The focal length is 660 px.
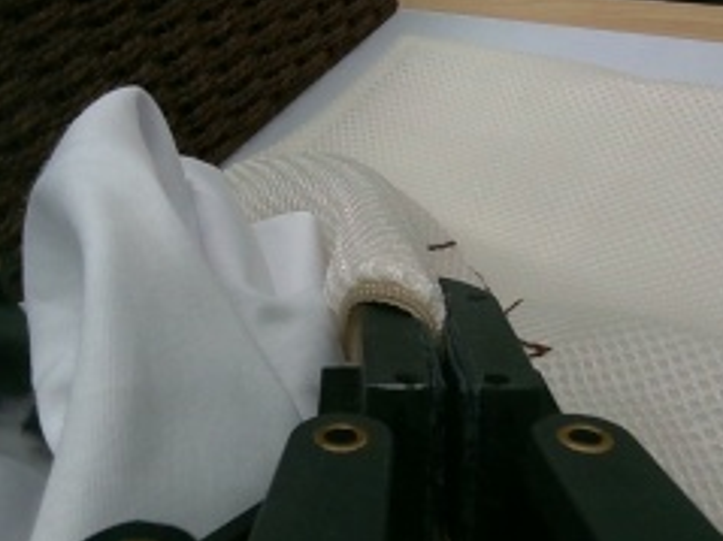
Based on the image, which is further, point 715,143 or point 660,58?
point 660,58

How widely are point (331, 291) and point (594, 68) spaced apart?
259mm

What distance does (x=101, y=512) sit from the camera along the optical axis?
85mm

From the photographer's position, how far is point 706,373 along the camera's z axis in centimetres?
17.4

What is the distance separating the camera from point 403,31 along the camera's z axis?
0.397m

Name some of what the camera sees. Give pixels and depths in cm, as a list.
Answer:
- garment (134, 279): 9.4 cm

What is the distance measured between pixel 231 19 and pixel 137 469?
0.842ft

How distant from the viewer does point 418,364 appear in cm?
8.5

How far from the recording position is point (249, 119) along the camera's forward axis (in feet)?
1.074

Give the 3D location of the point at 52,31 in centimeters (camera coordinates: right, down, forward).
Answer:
(-10.9, -8.4, 23.4)

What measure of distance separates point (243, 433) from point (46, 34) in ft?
0.645

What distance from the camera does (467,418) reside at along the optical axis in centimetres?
7.9

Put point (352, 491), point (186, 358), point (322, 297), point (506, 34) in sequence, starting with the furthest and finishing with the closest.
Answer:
1. point (506, 34)
2. point (322, 297)
3. point (186, 358)
4. point (352, 491)

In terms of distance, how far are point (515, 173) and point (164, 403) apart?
217 millimetres

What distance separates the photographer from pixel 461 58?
341mm

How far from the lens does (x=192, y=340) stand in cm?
9.5

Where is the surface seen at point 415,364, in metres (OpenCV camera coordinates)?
(0.007, 0.012, 0.085)

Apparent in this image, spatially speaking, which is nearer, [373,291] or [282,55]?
[373,291]
